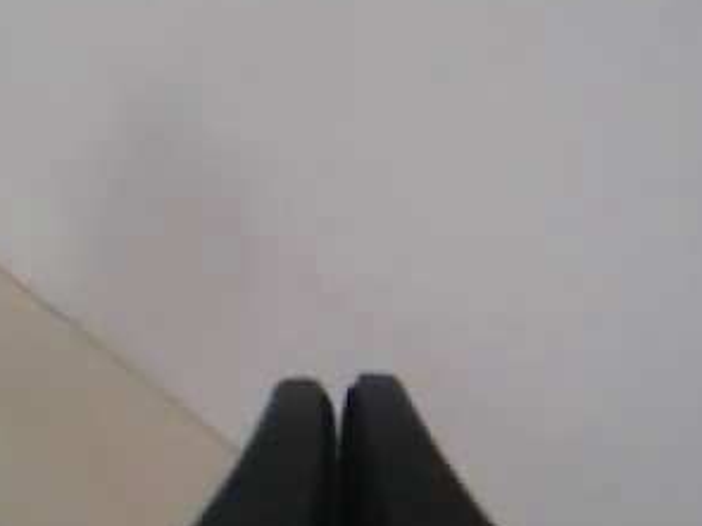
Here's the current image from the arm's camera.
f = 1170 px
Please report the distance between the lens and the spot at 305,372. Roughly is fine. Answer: 78 centimetres
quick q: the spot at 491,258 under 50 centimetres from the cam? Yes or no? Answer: no
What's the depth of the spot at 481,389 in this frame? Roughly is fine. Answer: 72 centimetres
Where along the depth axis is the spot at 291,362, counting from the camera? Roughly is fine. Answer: 78 centimetres
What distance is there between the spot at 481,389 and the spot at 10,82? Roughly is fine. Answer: 38 centimetres
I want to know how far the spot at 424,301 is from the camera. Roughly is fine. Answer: 71 centimetres
